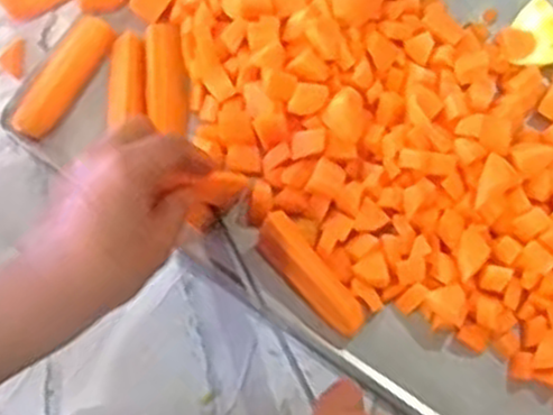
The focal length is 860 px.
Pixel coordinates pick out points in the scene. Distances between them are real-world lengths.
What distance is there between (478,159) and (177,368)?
0.229 meters

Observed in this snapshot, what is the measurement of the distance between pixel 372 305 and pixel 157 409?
0.149m

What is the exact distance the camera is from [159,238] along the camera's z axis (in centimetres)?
45.5

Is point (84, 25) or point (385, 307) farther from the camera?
point (84, 25)

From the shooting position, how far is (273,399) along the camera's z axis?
1.747ft

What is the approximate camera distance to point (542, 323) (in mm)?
514

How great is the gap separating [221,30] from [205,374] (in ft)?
0.722

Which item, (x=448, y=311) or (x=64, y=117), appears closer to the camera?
(x=448, y=311)

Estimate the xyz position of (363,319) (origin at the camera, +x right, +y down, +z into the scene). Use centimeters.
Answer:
(5.4, 6.9, 52.7)

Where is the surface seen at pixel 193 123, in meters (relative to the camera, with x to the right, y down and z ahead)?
(-0.054, -0.055, 0.566)

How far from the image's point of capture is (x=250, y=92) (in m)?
0.552

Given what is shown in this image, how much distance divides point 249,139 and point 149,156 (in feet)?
0.385

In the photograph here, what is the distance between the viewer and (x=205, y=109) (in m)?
0.562

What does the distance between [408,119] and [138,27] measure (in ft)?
0.632

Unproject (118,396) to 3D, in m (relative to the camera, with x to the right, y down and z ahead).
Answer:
(-0.098, 0.118, 0.542)

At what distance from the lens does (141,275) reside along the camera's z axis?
0.445m

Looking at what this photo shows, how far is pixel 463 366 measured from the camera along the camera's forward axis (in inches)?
20.50

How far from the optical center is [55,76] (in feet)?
1.878

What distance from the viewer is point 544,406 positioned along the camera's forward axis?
516 millimetres

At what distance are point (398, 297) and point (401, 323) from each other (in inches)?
0.63

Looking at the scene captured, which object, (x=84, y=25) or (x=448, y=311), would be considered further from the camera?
(x=84, y=25)
